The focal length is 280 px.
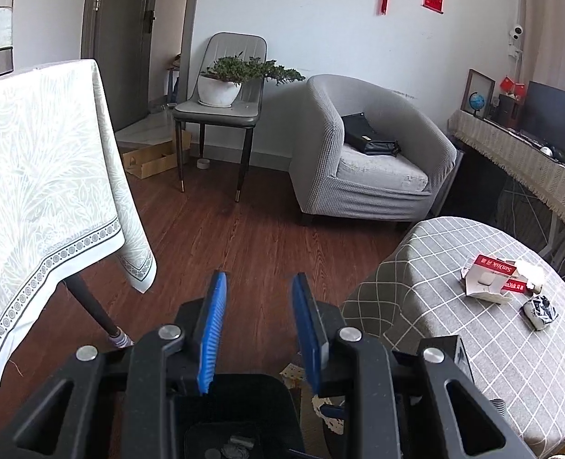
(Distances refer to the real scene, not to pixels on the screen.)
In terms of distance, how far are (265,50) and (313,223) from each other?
0.983 meters

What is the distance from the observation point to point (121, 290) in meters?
0.825

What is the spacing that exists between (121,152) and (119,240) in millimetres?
1641

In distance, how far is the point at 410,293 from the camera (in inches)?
12.56

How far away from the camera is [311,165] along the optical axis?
113.7 cm

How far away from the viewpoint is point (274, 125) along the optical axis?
1618mm

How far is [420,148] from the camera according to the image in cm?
124.0

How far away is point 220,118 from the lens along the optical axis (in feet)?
3.859

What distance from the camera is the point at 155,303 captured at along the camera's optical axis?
0.822 m

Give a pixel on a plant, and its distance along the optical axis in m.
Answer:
(224, 96), 1.243 m

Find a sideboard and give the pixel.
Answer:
(546,170)

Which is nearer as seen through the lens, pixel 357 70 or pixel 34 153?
pixel 34 153

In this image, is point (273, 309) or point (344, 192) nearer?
point (273, 309)

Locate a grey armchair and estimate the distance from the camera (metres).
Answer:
(367,156), 1.208 metres

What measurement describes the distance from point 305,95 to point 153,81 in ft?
6.319

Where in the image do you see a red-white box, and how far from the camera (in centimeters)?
(491, 278), 32.4 centimeters

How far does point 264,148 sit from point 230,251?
2.797 feet

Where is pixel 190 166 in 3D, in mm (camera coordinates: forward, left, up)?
(1651, 566, 386)

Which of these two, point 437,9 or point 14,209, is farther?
point 437,9

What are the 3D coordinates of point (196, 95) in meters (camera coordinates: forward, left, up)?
(1.338, 0.452, 0.712)

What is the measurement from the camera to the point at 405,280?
0.344 meters

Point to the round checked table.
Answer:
(491, 363)

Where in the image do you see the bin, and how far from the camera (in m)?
[284, 423], 0.423 m
